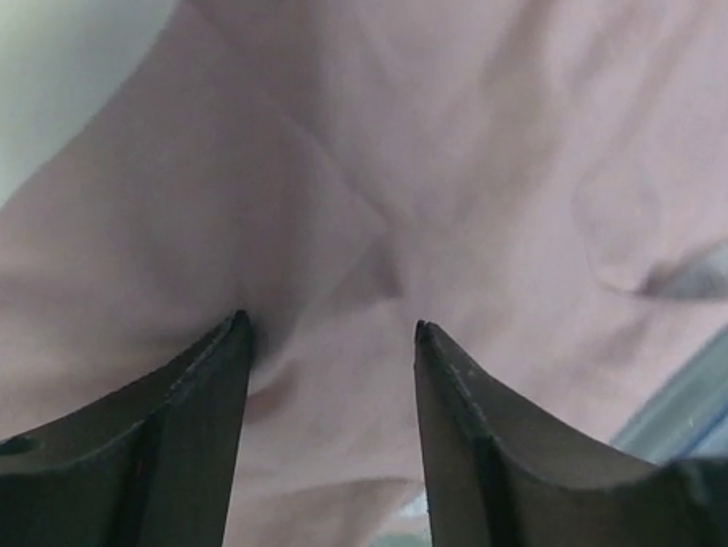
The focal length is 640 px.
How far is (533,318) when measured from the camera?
190 mm

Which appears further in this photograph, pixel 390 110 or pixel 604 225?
pixel 604 225

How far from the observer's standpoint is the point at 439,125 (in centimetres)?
14.9

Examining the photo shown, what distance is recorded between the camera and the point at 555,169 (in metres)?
0.174

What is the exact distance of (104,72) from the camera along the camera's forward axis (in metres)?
0.112

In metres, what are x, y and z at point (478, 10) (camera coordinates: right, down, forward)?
(0.025, -0.059, 0.139)

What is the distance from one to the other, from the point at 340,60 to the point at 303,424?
9.3 centimetres

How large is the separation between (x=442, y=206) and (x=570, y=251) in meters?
0.053

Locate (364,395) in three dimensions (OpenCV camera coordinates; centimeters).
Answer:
(0.0, 3.3, 17.3)

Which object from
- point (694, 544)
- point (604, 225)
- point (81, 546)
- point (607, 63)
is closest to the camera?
point (694, 544)

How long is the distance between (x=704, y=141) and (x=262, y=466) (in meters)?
0.165

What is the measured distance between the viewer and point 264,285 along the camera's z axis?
0.480ft

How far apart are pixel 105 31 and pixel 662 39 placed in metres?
0.141

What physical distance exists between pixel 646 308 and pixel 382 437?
10.6cm

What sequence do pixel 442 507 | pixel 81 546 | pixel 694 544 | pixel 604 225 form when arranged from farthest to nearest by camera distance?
pixel 604 225 → pixel 442 507 → pixel 81 546 → pixel 694 544

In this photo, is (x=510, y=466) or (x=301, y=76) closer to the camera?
(x=510, y=466)

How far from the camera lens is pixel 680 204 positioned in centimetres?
20.6

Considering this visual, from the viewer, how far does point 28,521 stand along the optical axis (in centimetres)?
5.2

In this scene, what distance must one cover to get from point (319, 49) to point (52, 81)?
0.051 metres

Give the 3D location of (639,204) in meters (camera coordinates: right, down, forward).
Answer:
(0.086, -0.021, 0.197)

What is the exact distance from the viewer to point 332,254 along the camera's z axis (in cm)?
15.1

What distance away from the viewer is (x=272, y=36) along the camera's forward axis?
122 millimetres

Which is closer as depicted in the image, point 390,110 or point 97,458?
point 97,458
